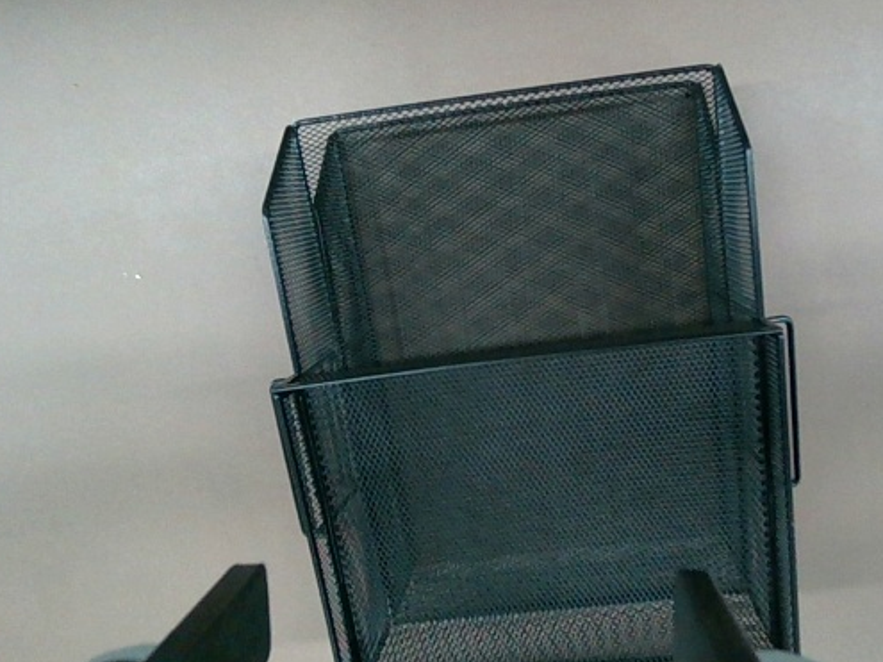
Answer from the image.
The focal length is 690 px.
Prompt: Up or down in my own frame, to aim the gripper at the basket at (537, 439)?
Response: down

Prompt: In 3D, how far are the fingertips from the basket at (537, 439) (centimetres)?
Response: about 31.9 cm

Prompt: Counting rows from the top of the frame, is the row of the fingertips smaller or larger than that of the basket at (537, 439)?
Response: larger

